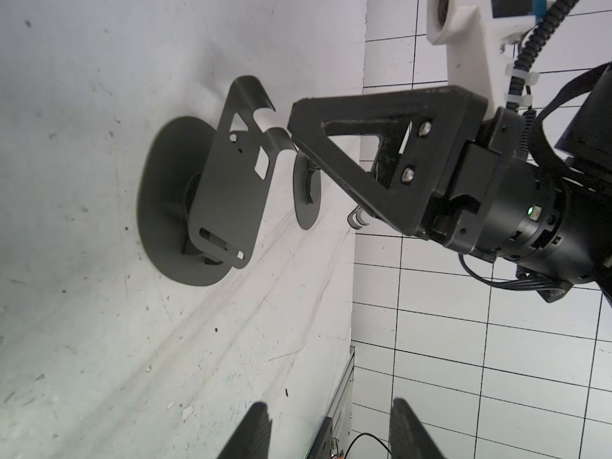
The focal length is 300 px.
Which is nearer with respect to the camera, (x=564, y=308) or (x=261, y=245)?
(x=261, y=245)

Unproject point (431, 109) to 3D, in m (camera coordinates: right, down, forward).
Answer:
(0.057, -0.051, 0.138)

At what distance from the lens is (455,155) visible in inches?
5.37

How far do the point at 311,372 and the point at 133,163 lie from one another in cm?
33.4

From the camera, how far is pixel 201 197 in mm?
145

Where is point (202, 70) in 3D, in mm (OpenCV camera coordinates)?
(-54, -77, 163)

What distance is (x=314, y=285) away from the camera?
375 mm

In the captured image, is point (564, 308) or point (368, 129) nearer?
point (368, 129)

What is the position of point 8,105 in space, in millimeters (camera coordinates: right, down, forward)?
(-83, -32, 89)

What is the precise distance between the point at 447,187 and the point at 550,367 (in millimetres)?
587

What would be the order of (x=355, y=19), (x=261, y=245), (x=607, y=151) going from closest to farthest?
(x=607, y=151)
(x=261, y=245)
(x=355, y=19)

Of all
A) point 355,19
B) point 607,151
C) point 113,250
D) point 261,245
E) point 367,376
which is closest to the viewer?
point 113,250

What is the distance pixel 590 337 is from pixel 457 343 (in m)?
0.212

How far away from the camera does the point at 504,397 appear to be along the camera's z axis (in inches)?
21.45

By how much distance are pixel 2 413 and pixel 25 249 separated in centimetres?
4.5

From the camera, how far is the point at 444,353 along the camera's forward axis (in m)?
0.578

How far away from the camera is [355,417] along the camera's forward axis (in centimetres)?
64.7

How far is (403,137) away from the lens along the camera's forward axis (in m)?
0.158

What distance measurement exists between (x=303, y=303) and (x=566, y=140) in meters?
0.257

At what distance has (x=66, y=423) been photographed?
0.349 ft

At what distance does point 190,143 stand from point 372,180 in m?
0.093

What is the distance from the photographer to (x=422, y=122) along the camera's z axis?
14.2cm

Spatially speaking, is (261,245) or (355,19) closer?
(261,245)
